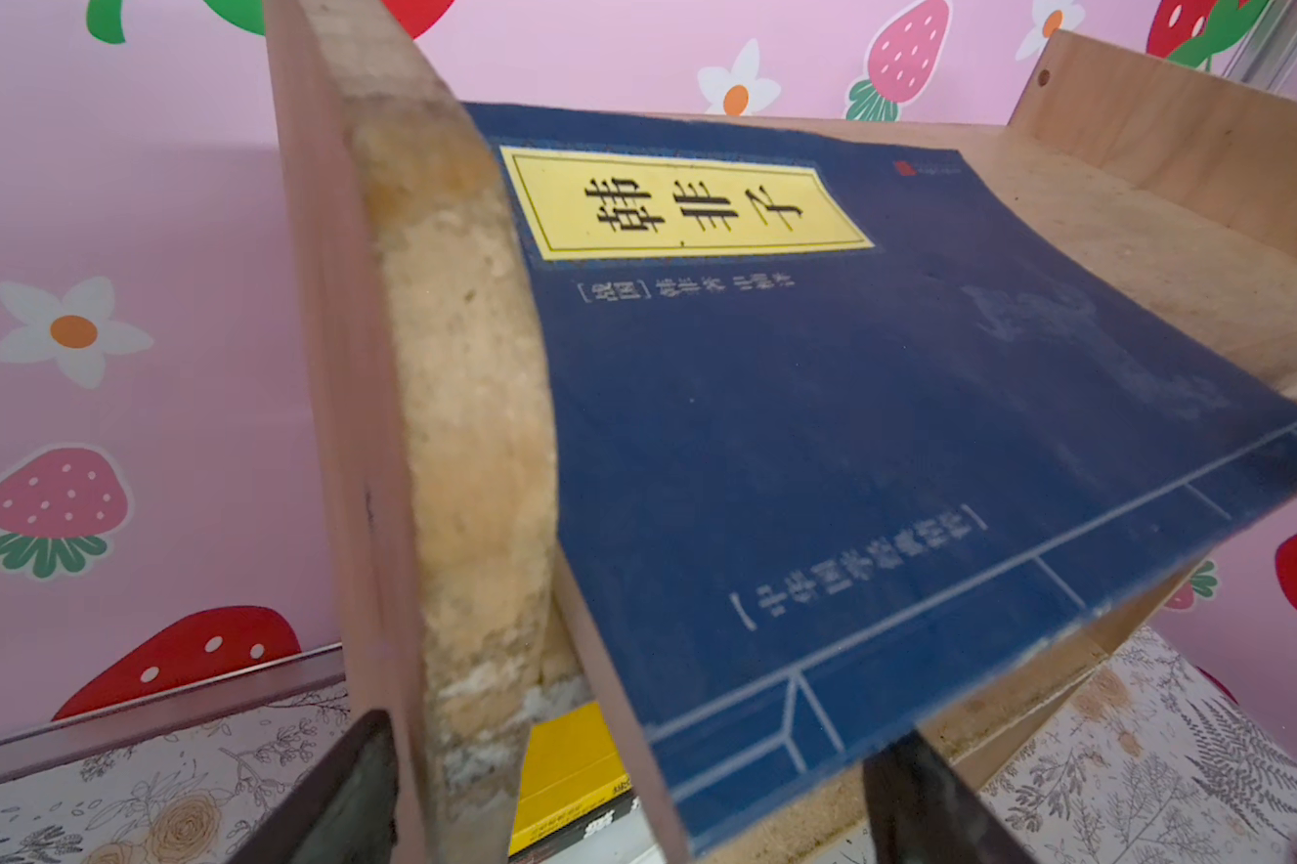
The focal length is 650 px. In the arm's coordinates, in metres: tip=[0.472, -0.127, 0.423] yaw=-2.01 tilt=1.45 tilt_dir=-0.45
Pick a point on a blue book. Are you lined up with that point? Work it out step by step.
Blue book: at (893, 446)
Where the gripper would land, going straight down: (629, 748)
Offset right in the image ≈ 0.042 m
Offset up in the image ≈ 0.035 m
Image right, in the arm's axes = (cos(yaw), sin(yaw)) = (cos(-2.01), sin(-2.01)) = (-0.425, -0.905)
Image up, in the arm's axes = (-sin(yaw), cos(yaw)) = (0.905, -0.425)
Move = offset right × image right + offset up × image up = 0.042 × (-0.425, -0.905) + 0.035 × (0.905, -0.425) = (0.014, -0.053) m
Goal = tip + move = (0.472, -0.127) + (0.014, -0.053) = (0.486, -0.180) m
Length of the move = √(0.014² + (-0.053)²) = 0.055 m
Lined up (within 0.02 m)? 0.055 ≥ 0.02, so no
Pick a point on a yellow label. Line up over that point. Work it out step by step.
Yellow label: at (607, 205)
Where the gripper would land, going straight down: (629, 748)
Offset right in the image ≈ -0.010 m
Offset up in the image ≈ 0.088 m
Image right, in the arm's axes = (cos(yaw), sin(yaw)) = (cos(-2.01), sin(-2.01)) = (-0.425, -0.905)
Image up, in the arm's axes = (-sin(yaw), cos(yaw)) = (0.905, -0.425)
Move = offset right × image right + offset up × image up = -0.010 × (-0.425, -0.905) + 0.088 × (0.905, -0.425) = (0.084, -0.028) m
Goal = tip + move = (0.472, -0.127) + (0.084, -0.028) = (0.556, -0.155) m
Length of the move = √(0.084² + (-0.028)²) = 0.089 m
Lined up before the move (within 0.02 m)? 0.089 ≥ 0.02, so no
